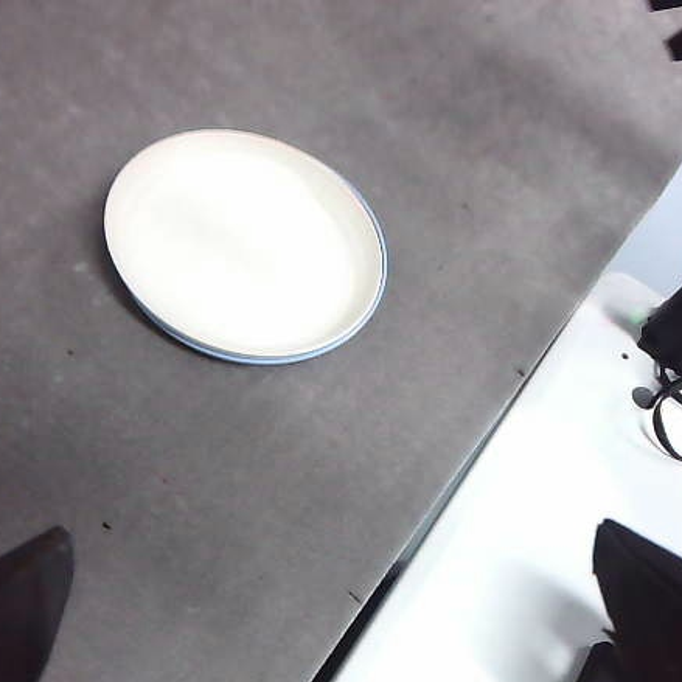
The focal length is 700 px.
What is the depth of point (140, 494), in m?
0.44
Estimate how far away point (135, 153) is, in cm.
56.7
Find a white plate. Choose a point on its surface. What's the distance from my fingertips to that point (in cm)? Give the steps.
Where the fingertips would meet: at (342, 543), depth ≈ 12.3 cm
White plate: at (244, 243), depth ≈ 54.0 cm
Ahead = object depth − fingertip depth = 54.0 − 12.3 = 41.7 cm
Right of the fingertips ≈ -7.1 cm
Down from the fingertips ≈ -13.0 cm
Total distance = √(ahead² + right² + down²) = √(41.7² + (-7.1)² + (-13.0)²) = 44.3 cm
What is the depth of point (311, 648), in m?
0.42
